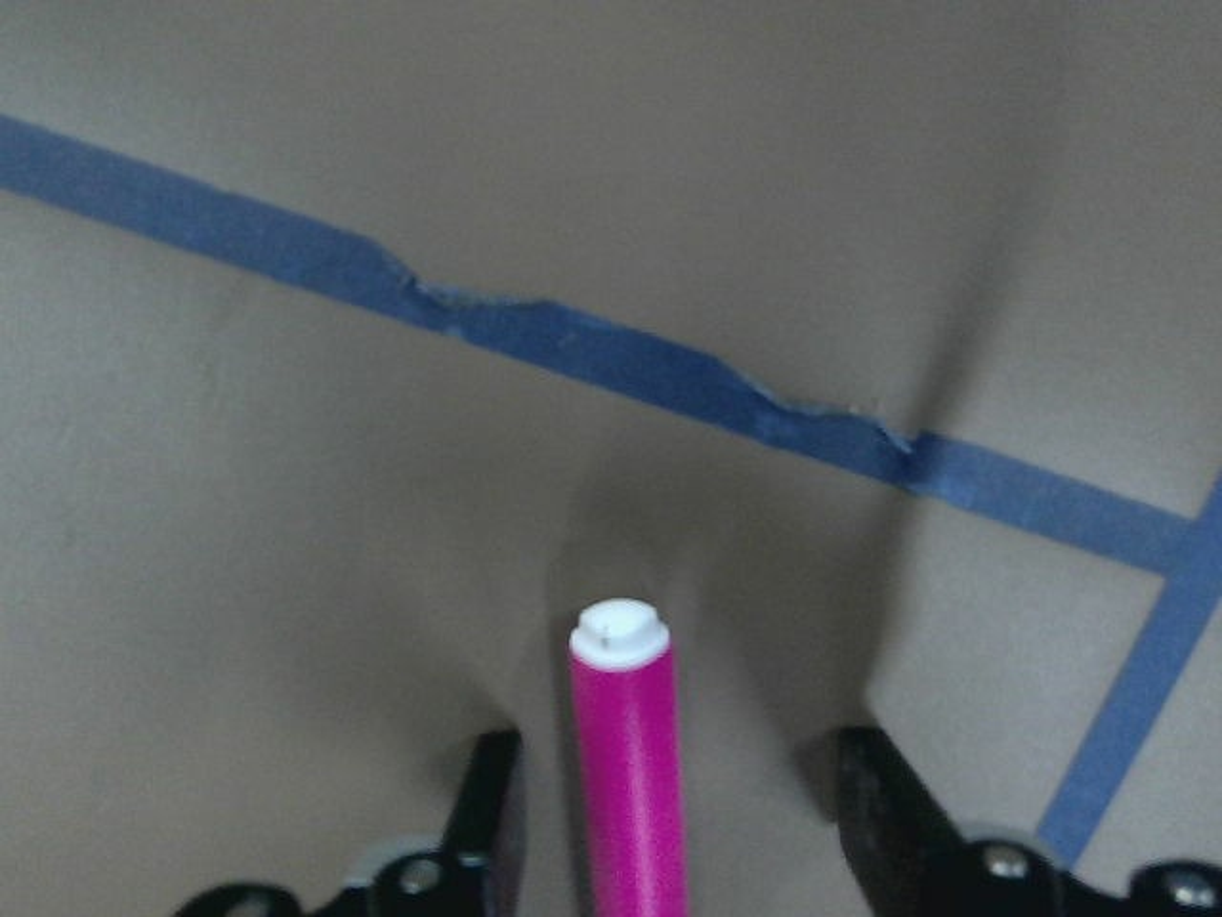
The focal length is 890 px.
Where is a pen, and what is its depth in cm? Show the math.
Position in the image: (631, 782)
Endpoints: (579, 761), (678, 755)
Apparent size = sqrt((678 - 579)^2 + (761 - 755)^2) = 99 px
Real size ≈ 1.5 cm
Depth = focal length * real size / apparent size = 890 * 1.5 / 99 = 13.5 cm
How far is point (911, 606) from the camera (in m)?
0.142
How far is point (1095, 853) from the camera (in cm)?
15.4
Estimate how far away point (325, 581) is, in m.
0.142
